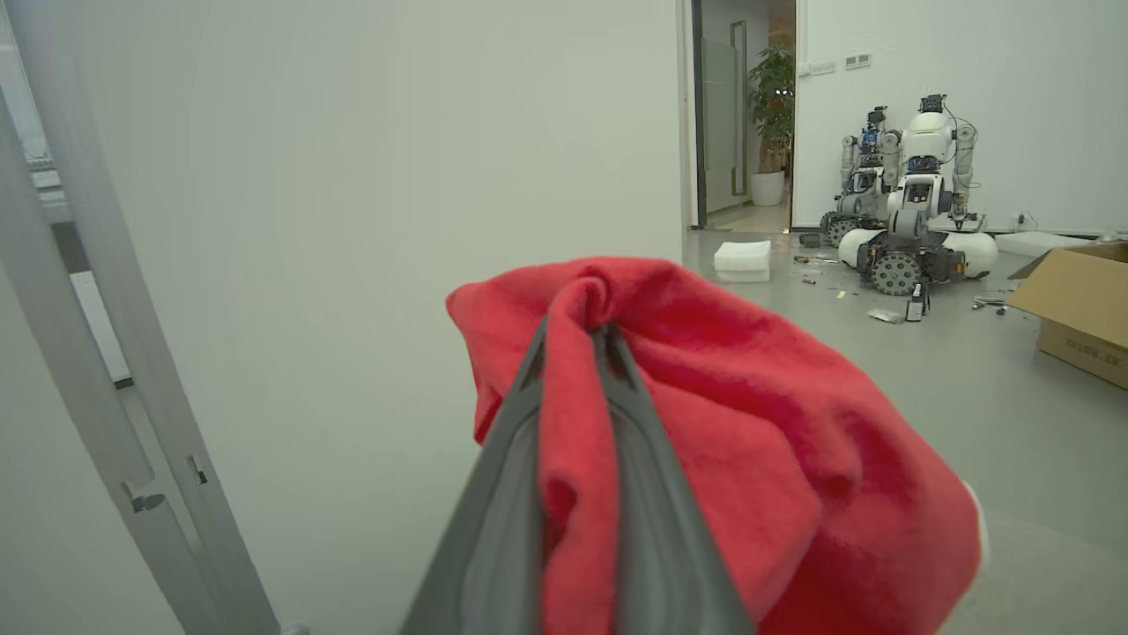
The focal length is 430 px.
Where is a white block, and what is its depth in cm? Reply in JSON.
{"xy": [742, 258], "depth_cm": 259.0}
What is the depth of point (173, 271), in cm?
39.7
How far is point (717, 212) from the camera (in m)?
4.81
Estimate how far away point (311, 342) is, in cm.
49.2
